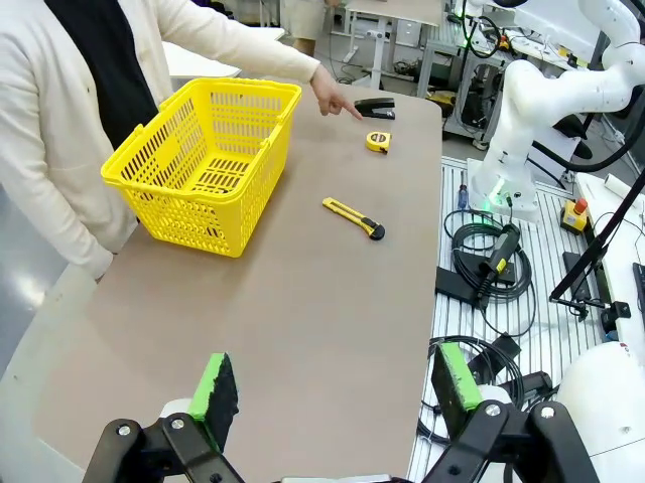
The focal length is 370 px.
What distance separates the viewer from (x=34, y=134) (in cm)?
44.8

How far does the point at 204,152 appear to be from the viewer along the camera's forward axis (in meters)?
0.796

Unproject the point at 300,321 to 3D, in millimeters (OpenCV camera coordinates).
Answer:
(-31, 123, 576)

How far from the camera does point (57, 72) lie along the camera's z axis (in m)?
0.435

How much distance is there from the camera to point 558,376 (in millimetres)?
652

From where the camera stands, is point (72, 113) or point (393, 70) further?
point (393, 70)

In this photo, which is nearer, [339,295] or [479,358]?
[339,295]

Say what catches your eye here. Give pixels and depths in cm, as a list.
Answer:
- desk (303,301): 60.1 cm

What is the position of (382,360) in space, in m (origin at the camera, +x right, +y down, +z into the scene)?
(0.096, 0.179, 0.538)

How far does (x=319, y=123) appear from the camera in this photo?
93.9 cm

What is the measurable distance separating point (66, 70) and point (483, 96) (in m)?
2.738

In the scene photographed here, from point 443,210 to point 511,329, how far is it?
1.219 ft

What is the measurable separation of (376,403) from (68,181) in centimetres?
66.2

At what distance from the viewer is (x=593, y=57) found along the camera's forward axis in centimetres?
171.8

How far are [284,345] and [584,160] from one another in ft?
9.919

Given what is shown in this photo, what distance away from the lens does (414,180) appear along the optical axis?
0.804 meters

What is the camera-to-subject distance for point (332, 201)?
73.7 centimetres

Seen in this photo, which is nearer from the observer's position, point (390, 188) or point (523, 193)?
point (390, 188)
